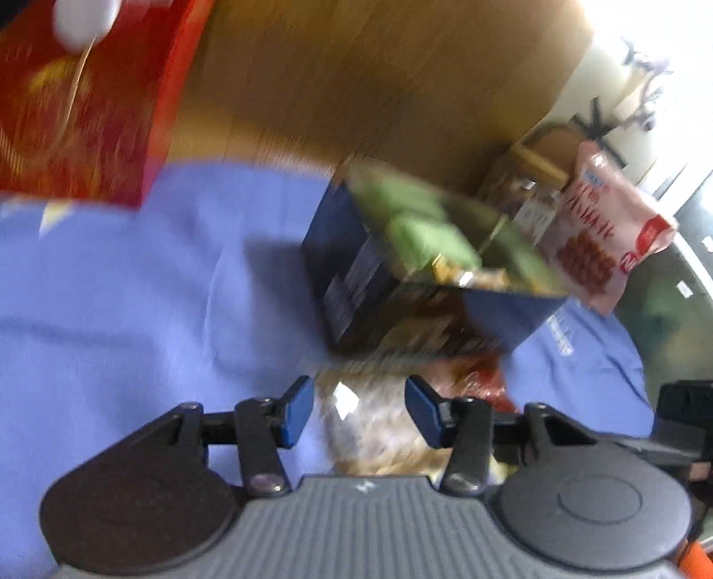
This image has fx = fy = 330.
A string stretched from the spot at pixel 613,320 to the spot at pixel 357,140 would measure 0.55 meters.
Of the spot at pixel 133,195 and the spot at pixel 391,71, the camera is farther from the spot at pixel 391,71.
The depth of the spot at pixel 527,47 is 0.25 meters.
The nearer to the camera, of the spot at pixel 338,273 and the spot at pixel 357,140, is the spot at pixel 338,273.
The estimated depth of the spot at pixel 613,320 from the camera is 0.50 meters.
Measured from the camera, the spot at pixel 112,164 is 0.17 meters away.
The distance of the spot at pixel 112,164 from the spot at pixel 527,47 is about 0.42 meters.
